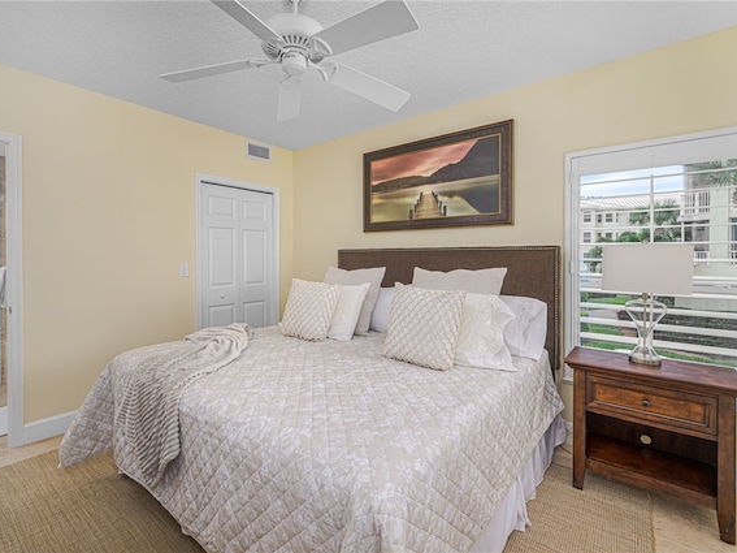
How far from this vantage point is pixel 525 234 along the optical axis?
2.83 metres

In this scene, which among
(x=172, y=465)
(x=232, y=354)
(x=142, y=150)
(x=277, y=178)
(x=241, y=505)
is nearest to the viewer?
(x=241, y=505)

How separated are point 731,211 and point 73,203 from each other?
4.30 meters

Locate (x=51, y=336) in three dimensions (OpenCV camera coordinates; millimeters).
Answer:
(-2337, 440, 2664)

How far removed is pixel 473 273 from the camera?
2647mm

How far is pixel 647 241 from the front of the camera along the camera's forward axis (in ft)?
7.81

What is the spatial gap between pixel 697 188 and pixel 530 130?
106cm

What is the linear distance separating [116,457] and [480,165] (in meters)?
3.11

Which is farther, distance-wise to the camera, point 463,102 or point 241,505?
point 463,102

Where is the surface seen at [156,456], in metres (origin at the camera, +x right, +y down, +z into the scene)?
(-0.97, 0.82, 1.67)

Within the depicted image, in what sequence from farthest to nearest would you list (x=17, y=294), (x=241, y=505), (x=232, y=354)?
1. (x=17, y=294)
2. (x=232, y=354)
3. (x=241, y=505)

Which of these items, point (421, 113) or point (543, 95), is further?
point (421, 113)

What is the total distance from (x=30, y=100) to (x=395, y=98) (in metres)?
2.58

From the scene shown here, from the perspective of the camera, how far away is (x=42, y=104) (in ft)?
8.45

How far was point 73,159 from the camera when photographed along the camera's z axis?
273cm

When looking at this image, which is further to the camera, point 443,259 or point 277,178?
point 277,178

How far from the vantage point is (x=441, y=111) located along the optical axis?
3221 mm

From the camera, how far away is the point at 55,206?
2.65m

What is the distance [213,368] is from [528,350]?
1.81 meters

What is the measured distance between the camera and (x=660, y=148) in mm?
2348

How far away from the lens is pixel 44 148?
259 cm

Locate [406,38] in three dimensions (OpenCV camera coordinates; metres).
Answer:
(0.22, -1.38, 2.17)

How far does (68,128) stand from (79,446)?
7.37ft
